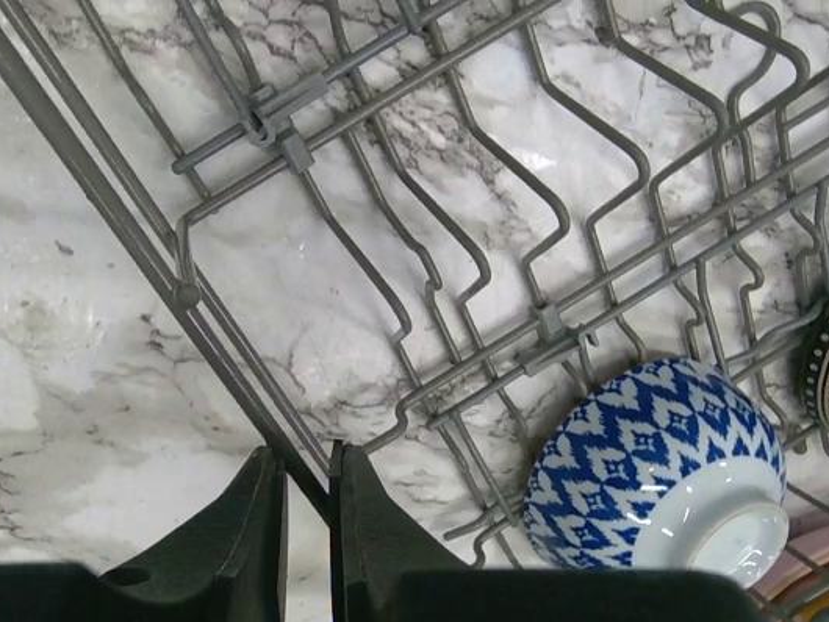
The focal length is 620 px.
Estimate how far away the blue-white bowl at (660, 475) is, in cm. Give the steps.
Physical size: about 9.2 cm
Opposite edges: (541, 454), (784, 479)
Apparent size = sqrt((784 - 541)^2 + (479 - 454)^2) = 244 px
Distance from the camera = focal length * physical size / apparent size = 620 * 9.2 / 244 = 23.4 cm
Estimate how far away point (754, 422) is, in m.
0.235
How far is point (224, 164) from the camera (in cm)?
19.5
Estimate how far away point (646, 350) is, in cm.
26.9
